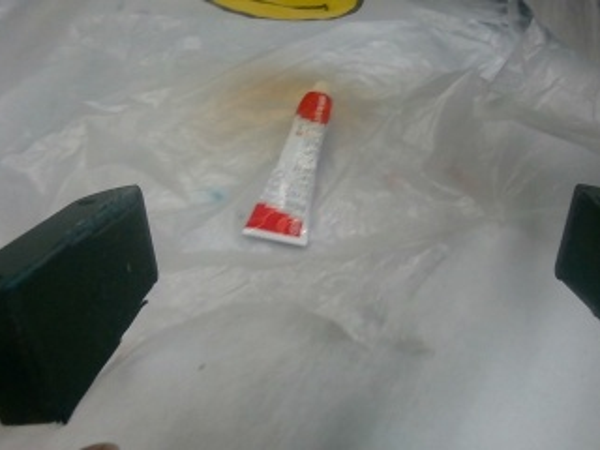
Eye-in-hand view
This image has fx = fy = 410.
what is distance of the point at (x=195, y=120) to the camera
around 27.1 centimeters
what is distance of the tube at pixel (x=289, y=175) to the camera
around 23.4 centimeters
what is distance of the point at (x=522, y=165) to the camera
around 26.0 centimeters
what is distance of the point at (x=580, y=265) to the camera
around 7.4 centimeters
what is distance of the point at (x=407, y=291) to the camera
around 19.9 centimeters
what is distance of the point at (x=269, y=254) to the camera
around 21.0 centimeters
